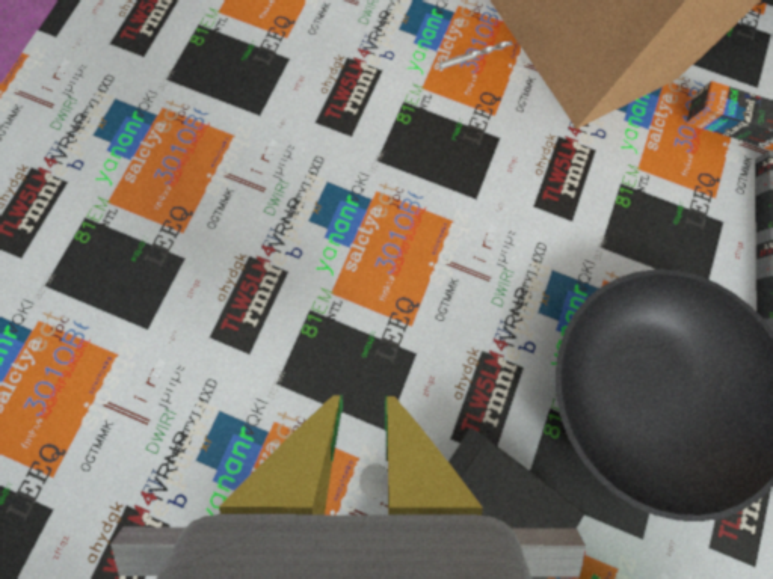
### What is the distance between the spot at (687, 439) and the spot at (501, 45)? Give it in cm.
27.9

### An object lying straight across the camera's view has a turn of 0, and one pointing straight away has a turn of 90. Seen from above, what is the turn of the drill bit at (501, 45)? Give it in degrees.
21

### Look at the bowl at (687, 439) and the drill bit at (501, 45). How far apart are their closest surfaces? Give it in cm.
17.8

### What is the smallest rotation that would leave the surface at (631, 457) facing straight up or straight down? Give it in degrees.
30

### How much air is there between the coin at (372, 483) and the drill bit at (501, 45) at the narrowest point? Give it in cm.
26.2

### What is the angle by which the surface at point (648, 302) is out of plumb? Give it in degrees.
50

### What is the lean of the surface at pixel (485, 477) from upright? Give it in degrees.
90

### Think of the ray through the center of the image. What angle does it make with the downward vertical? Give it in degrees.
11

